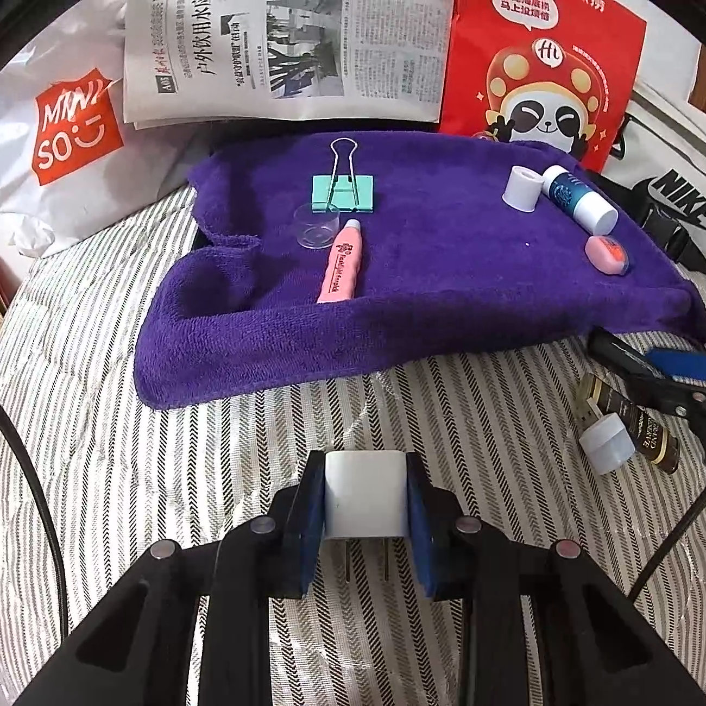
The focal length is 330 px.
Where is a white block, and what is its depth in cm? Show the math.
Pixel: (364, 496)
Edges: (325, 494), (406, 494)
Apparent size = 406 - 325 = 81 px
Actual size ≈ 2.6 cm
Depth = focal length * actual size / apparent size = 330 * 2.6 / 81 = 10.6 cm
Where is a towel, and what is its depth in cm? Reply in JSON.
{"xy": [458, 270], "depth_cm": 17.9}
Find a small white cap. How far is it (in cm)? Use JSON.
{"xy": [524, 182], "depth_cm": 20.9}
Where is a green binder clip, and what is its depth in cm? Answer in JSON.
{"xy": [349, 192], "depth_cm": 19.8}
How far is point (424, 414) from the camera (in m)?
0.14
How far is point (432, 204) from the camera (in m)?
0.22
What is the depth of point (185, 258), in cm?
13.1
